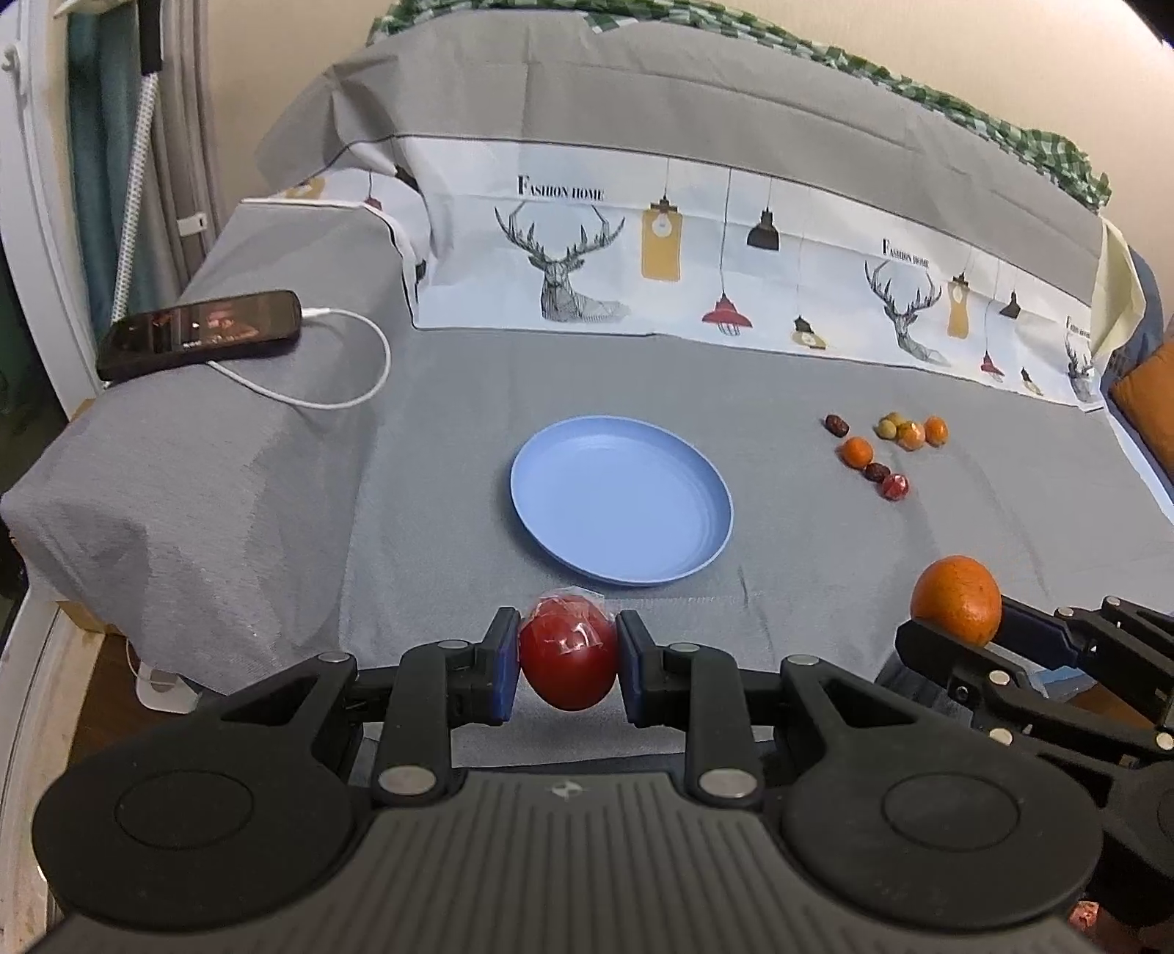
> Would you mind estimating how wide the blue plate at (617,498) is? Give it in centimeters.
Looks like 20.2 centimeters.
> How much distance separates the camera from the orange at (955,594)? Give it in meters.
Roughly 0.155 meters.
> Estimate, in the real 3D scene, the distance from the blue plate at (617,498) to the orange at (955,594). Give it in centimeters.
They're about 36.0 centimeters apart.
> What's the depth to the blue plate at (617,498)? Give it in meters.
Estimated at 0.501 meters.
